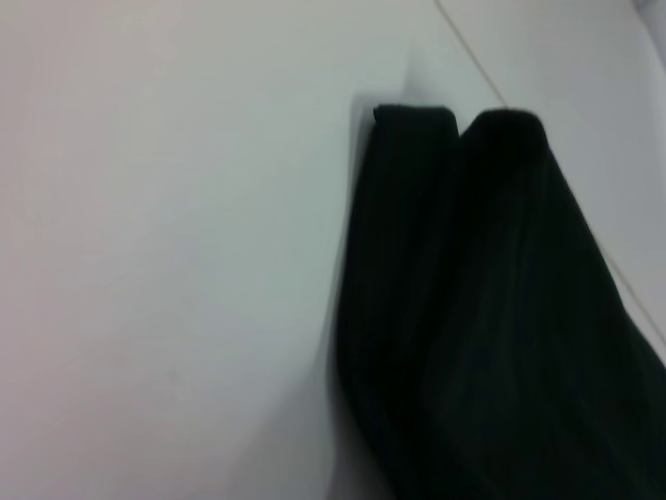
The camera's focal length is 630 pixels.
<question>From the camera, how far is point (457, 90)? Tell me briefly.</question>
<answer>32.4 centimetres, roughly.</answer>
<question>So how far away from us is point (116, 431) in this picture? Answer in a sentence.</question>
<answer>The depth is 13.7 centimetres.</answer>
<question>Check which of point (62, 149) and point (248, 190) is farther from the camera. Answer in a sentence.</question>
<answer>That's point (248, 190).</answer>
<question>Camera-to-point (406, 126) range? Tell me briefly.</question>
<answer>Somewhere near 26.5 centimetres.</answer>
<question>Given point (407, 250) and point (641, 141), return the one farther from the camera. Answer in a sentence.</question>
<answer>Point (641, 141) sits farther back.</answer>
